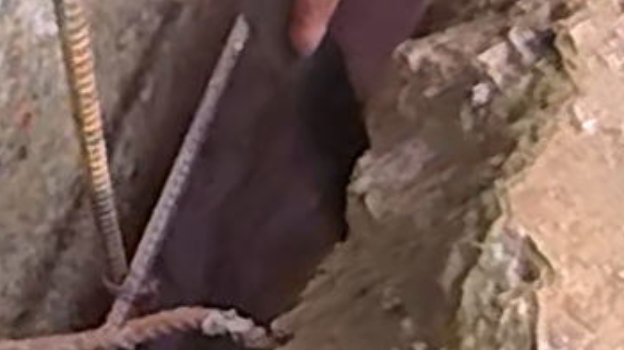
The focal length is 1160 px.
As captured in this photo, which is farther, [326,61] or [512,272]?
[326,61]

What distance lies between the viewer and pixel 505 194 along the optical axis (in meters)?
0.364

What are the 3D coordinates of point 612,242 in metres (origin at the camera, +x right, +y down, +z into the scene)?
(0.092, 0.021, 0.354)

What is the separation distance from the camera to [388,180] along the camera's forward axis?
441 mm

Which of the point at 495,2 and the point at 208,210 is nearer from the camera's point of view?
the point at 495,2

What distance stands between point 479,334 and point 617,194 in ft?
0.207

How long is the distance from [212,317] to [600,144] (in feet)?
0.611

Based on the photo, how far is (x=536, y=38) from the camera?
40.6 cm

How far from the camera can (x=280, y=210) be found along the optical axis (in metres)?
0.881

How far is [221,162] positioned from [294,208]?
0.070 m

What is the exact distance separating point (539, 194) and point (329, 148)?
10.53 inches

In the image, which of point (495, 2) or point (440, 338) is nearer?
point (440, 338)

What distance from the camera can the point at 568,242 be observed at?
35.4 cm

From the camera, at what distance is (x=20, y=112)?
24.37 inches

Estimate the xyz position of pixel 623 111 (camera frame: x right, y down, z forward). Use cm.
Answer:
(10.1, -2.1, 37.7)

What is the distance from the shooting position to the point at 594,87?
1.252ft

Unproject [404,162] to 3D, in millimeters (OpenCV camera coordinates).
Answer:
(35, -5, 440)

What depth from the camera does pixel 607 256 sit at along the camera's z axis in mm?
352

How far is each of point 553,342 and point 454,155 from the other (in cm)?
9.8

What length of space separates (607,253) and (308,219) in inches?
20.90

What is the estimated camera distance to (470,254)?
1.195 ft

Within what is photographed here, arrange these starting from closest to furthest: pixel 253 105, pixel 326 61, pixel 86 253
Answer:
1. pixel 326 61
2. pixel 86 253
3. pixel 253 105

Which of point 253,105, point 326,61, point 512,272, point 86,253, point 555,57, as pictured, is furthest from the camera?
point 253,105
